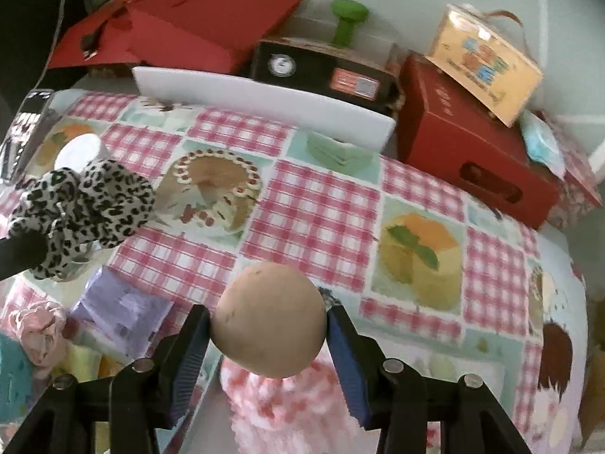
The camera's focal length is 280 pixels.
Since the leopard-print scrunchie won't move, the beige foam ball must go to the left in the image to meet it.
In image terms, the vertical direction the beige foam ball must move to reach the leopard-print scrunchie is up.
